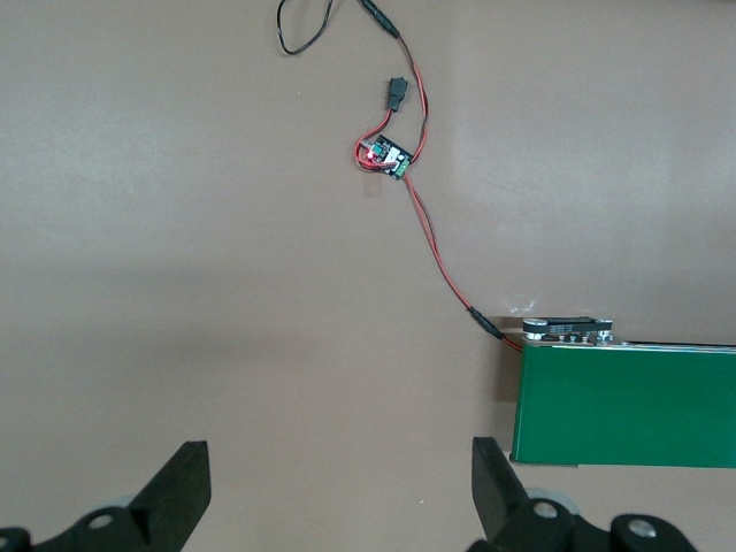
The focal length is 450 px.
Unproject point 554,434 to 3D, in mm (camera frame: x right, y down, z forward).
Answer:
(222, 186, 537)

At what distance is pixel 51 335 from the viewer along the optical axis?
565 millimetres

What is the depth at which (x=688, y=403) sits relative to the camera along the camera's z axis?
0.537 m

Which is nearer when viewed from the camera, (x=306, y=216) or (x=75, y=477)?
(x=306, y=216)

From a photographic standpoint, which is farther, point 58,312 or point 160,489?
point 58,312

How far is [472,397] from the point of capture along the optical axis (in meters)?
0.600

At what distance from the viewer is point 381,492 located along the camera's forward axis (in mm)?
616

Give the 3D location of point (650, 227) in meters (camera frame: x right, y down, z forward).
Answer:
(0.362, -0.070, 0.574)

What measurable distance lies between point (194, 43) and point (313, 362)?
0.415 metres

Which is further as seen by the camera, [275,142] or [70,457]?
[70,457]

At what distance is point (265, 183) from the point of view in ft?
1.800

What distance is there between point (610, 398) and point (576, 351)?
7.4 cm

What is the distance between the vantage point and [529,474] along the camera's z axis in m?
0.620

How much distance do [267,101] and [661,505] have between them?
0.770 meters

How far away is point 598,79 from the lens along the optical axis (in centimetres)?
54.5

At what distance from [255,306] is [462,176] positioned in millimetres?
309

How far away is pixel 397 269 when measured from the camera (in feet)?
1.873
